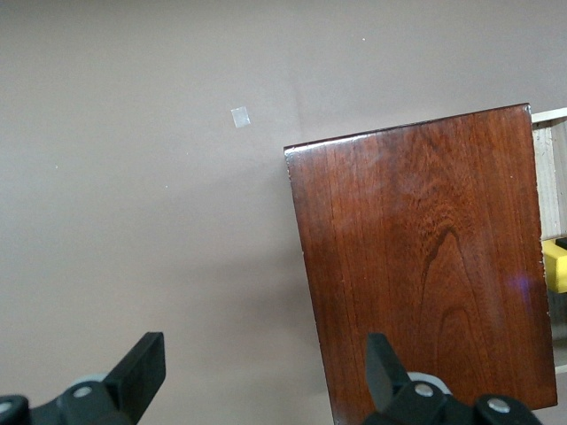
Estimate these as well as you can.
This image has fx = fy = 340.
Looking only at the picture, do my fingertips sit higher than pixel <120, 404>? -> yes
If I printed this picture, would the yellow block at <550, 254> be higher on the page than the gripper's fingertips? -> yes
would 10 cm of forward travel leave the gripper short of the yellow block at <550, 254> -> yes
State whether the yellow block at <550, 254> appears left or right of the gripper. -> right
